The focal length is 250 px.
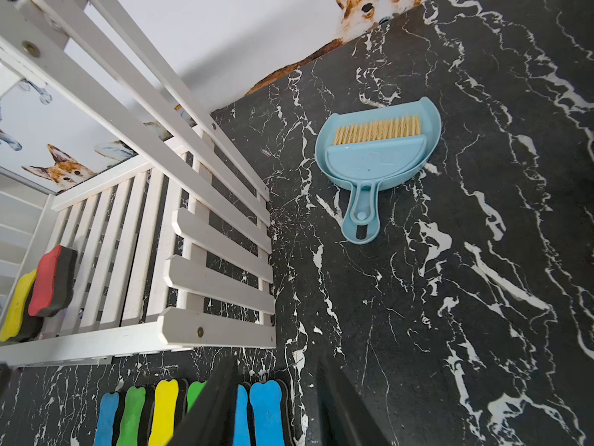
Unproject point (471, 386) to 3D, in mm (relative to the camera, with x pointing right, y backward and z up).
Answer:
(145, -220, -128)

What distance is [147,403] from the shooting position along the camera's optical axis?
0.304m

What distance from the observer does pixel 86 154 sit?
0.604m

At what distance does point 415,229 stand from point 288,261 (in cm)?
15.2

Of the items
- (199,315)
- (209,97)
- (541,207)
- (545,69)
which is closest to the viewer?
(199,315)

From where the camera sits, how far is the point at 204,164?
0.231 m

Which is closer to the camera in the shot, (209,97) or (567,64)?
(567,64)

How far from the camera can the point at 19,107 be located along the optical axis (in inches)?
19.08

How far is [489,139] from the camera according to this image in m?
0.294

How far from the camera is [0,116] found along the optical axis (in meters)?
0.495

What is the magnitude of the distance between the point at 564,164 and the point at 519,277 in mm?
115

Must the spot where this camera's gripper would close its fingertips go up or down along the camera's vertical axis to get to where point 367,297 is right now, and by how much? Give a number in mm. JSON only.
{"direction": "down", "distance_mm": 24}

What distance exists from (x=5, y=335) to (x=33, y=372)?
0.287m

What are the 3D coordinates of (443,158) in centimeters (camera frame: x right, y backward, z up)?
(16.8, -30.5, 6.9)

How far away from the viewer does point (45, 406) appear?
385mm

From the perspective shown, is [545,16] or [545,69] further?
[545,16]

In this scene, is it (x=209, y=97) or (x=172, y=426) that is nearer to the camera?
(x=172, y=426)

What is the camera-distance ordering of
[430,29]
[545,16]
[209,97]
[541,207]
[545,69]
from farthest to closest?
1. [209,97]
2. [430,29]
3. [545,16]
4. [545,69]
5. [541,207]

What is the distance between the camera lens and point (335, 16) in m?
0.439

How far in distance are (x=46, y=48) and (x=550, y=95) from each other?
0.430m

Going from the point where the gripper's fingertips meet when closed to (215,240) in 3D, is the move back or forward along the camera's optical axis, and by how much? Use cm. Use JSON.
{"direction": "forward", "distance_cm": 12.5}

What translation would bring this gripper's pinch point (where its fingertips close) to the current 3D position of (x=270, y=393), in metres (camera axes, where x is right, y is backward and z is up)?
(-0.021, -0.163, -0.114)

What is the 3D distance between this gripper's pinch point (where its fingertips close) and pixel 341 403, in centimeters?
3.1

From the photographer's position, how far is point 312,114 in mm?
410

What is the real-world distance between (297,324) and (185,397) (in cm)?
16.4

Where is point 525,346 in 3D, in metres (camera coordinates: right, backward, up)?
(0.186, -0.219, -0.094)

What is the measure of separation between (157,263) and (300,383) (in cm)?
18.7
